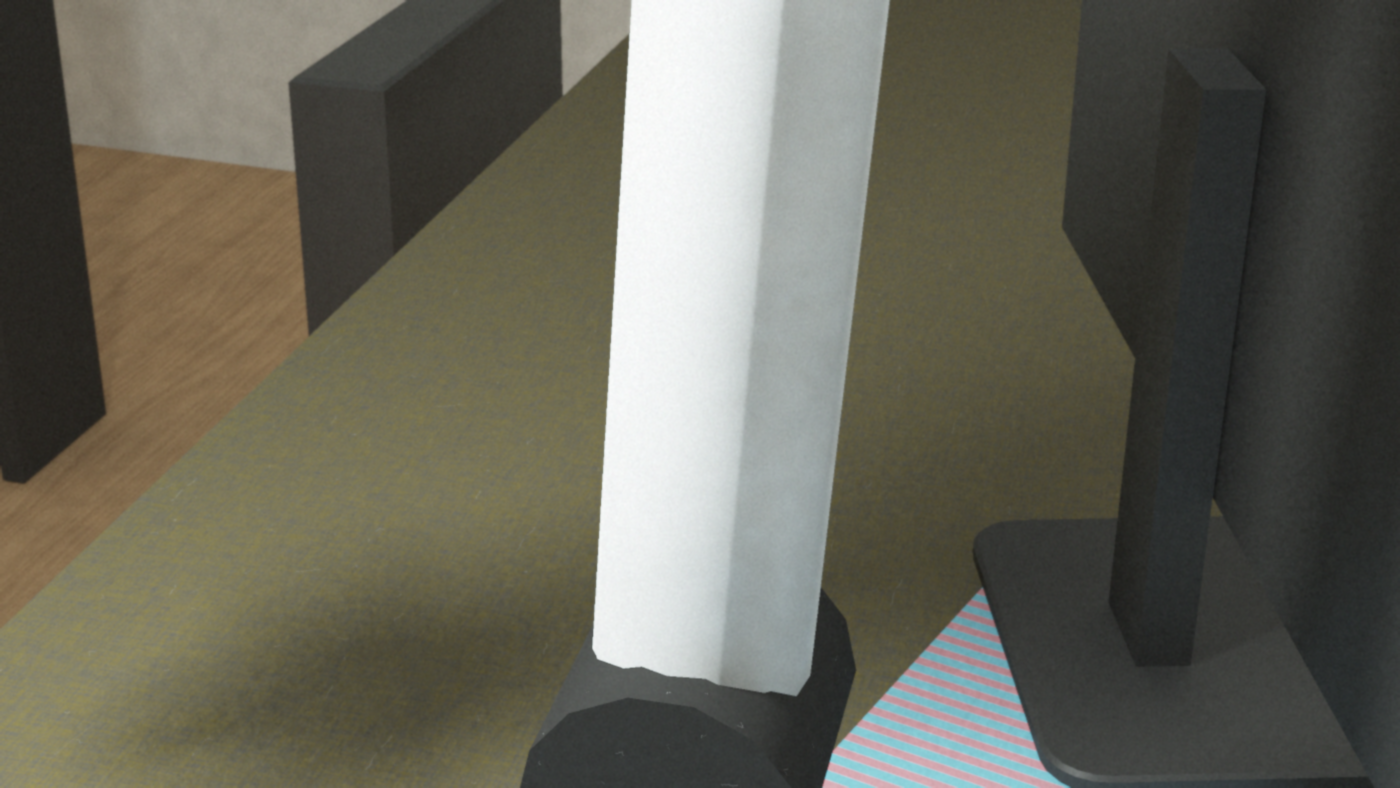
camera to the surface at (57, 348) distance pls 3.02m.
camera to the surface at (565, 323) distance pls 1.31m.
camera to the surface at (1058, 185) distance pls 1.54m.
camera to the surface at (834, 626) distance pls 0.71m.
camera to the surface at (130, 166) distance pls 4.17m.
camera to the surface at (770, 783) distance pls 0.63m.
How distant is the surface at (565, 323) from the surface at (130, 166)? 3.07m.
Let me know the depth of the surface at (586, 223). 1.46m.
